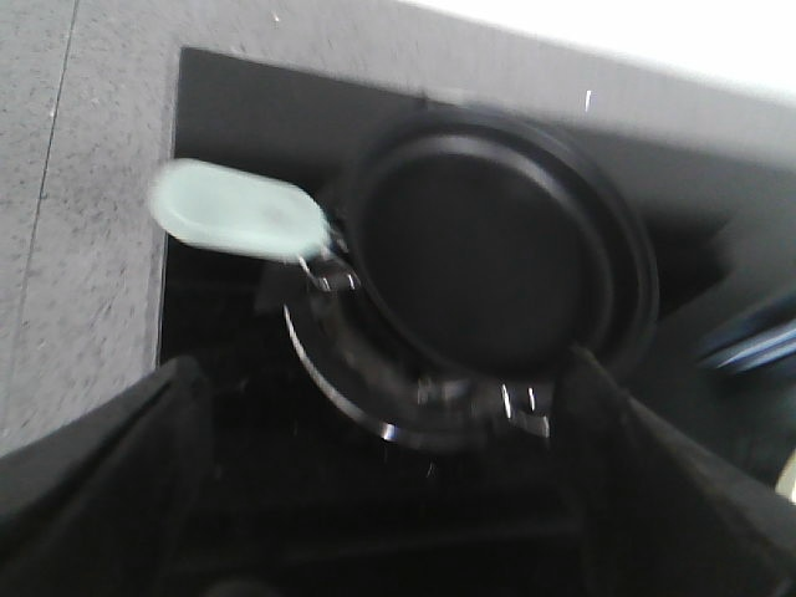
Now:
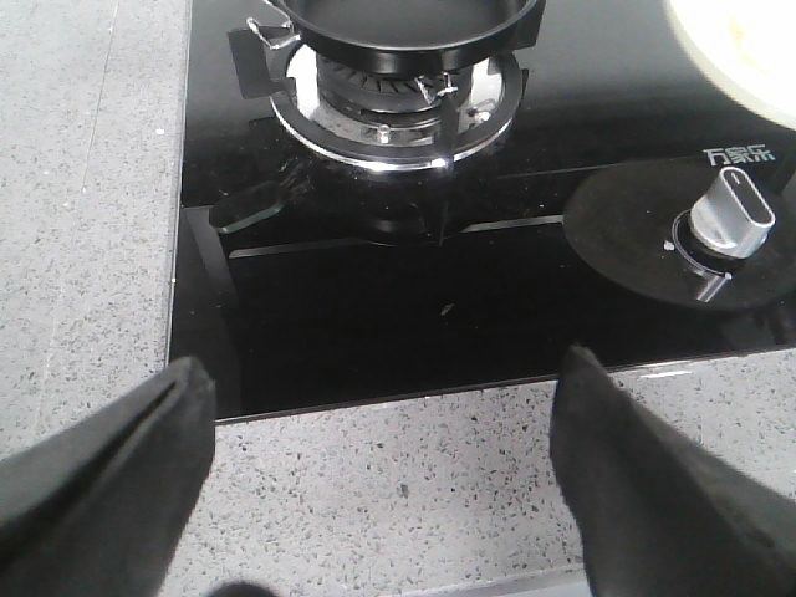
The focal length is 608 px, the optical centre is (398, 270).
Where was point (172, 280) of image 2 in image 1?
out of view
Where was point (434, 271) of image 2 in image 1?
out of view
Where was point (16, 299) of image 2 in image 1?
out of view
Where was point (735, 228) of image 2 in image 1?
out of view
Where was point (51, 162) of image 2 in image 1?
out of view
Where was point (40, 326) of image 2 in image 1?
out of view
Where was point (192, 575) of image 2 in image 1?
out of view
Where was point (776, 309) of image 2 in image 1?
out of view
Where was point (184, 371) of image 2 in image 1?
on the gripper
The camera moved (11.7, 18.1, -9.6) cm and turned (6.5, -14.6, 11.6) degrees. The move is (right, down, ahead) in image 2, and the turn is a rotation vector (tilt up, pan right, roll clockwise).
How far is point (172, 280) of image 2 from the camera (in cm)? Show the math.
Same point in image 1: out of view, so can't triangulate
Estimated depth: about 34.1 cm
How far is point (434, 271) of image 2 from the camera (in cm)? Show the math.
Same point in image 1: out of view, so can't triangulate
Estimated depth: about 34.7 cm
